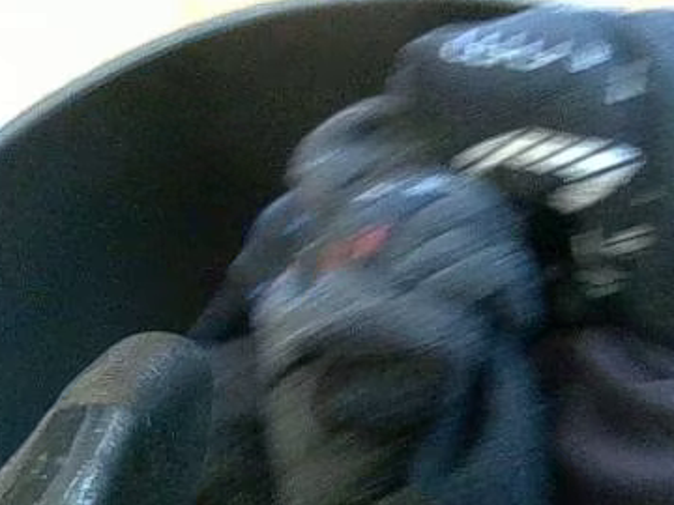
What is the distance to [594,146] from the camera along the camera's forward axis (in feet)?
0.51

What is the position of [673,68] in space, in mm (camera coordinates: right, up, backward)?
(69, 38, -152)

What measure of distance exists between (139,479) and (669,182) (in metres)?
0.12

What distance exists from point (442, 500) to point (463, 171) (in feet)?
0.25

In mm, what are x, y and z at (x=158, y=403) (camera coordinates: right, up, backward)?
(-18, -16, -80)

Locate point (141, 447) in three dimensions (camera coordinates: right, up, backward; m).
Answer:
(-0.018, -0.019, -0.073)

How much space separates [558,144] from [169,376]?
104 millimetres

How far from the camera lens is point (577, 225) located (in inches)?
6.28

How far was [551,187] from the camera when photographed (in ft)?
0.52

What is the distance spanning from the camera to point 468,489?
11.9 cm

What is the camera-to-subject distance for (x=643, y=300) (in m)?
0.16

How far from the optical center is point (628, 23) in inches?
6.63

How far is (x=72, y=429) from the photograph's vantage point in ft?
0.24

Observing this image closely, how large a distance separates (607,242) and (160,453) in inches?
4.39

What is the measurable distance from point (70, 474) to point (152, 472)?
11 millimetres

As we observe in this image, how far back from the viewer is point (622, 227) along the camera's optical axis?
0.15 metres

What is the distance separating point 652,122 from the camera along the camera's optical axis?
150 mm
